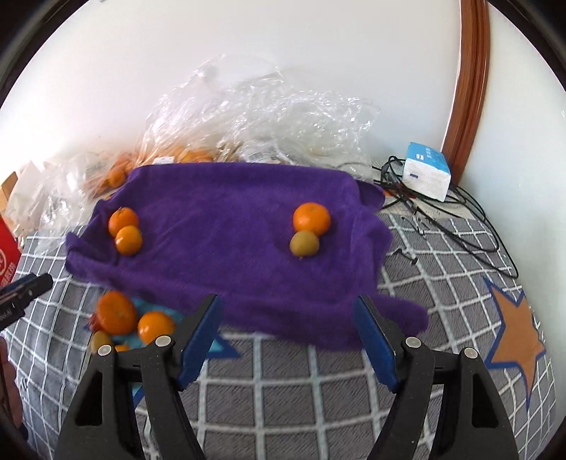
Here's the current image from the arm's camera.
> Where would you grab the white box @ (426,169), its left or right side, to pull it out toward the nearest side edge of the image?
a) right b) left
a) right
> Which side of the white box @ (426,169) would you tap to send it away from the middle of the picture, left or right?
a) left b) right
a) left
